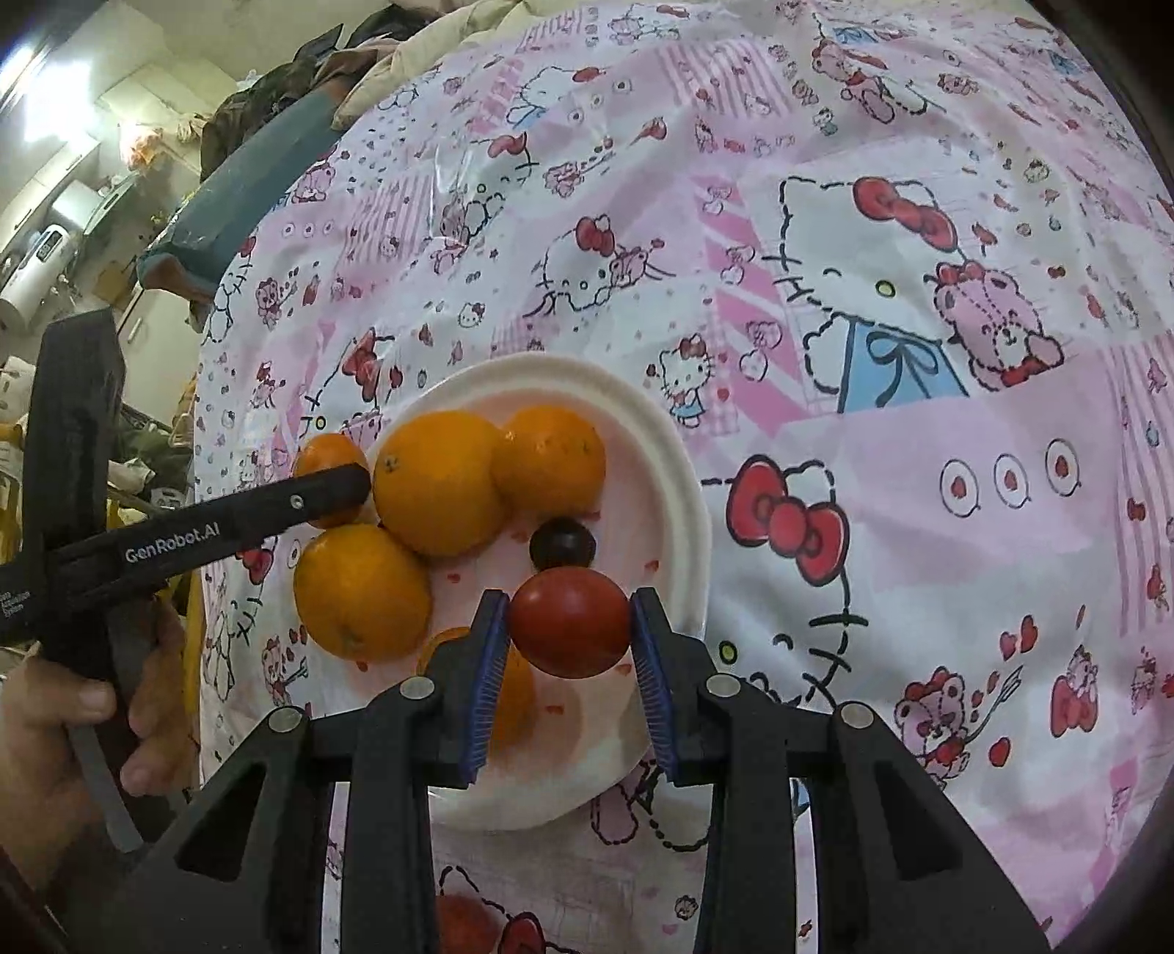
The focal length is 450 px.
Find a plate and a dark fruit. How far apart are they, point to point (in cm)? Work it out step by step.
Plate: at (682, 470), depth ≈ 13.9 cm
Dark fruit: at (563, 544), depth ≈ 16.6 cm
Gap in the image plane ≈ 4.6 cm
Depth gap = 16.6 - 13.9 = 2.7 cm
Total distance = √(gap in the image plane² + depth gap²) = √(4.6² + 2.7²) = 5.3 cm
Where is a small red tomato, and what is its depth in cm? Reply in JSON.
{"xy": [571, 621], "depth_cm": 10.5}
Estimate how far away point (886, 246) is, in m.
0.136
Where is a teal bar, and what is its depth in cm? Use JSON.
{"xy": [242, 191], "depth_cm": 33.9}
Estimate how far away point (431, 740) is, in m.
0.065
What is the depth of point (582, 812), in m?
0.128
